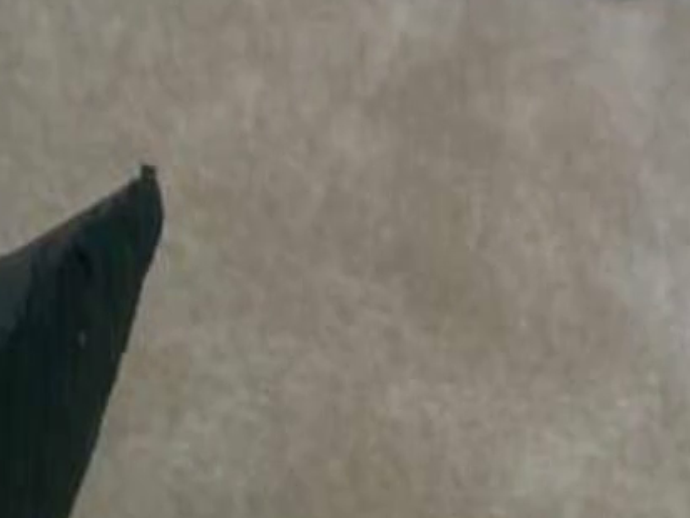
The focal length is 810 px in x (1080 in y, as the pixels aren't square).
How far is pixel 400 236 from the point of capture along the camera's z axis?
57.6 centimetres

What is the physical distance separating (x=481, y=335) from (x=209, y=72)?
24.8cm

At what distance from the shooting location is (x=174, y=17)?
0.631m

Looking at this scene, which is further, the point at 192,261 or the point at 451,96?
the point at 451,96

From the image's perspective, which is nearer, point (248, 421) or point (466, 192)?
point (248, 421)

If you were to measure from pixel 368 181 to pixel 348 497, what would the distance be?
19.3cm

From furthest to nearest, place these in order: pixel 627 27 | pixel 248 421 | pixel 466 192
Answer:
1. pixel 627 27
2. pixel 466 192
3. pixel 248 421

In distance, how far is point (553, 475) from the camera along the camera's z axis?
1.669ft

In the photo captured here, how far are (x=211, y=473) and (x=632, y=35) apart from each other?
56.8 centimetres

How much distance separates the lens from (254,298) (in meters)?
0.519

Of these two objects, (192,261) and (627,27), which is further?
(627,27)

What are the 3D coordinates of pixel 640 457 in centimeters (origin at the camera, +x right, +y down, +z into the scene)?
(20.0, 10.0, 53.3)

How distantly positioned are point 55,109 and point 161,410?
0.186 m

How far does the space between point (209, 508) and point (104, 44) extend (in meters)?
0.281

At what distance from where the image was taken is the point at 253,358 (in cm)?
49.7

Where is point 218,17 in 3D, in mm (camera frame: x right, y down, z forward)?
(-98, -144, 643)

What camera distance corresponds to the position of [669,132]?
731 millimetres

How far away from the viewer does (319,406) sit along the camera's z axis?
49.2 centimetres

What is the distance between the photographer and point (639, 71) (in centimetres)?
77.1

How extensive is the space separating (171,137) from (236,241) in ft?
0.257

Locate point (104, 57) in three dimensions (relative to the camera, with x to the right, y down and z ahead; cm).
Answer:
(-16.9, -10.8, 58.8)

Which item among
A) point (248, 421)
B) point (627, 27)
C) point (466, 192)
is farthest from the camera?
point (627, 27)

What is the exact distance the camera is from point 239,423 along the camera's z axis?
1.554ft
